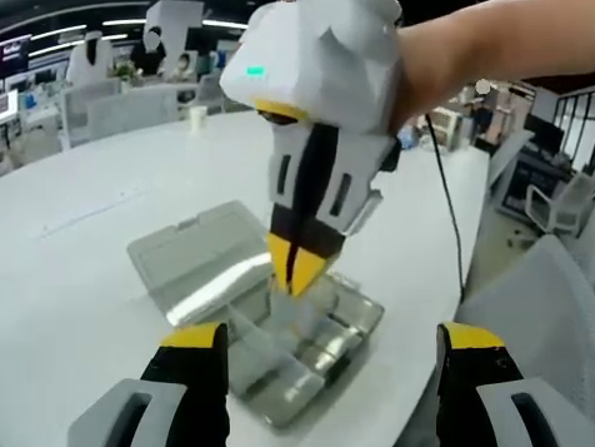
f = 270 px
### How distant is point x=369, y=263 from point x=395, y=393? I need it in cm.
Around 20 cm

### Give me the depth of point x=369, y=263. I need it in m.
Around 0.38 m

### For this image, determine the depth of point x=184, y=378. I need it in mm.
Around 70 mm

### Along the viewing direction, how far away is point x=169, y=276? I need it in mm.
Around 253 mm

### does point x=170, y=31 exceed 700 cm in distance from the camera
No

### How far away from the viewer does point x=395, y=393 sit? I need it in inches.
Around 8 in

